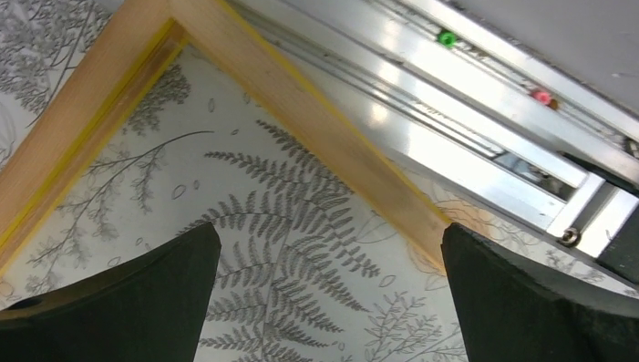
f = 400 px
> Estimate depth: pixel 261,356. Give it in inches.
8.3 inches
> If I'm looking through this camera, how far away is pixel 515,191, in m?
0.194 meters
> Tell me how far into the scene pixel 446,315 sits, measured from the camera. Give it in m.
0.202 meters
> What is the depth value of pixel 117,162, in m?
0.178 meters
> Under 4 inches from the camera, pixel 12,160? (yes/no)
no
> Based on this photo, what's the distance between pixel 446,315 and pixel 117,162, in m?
0.176 meters
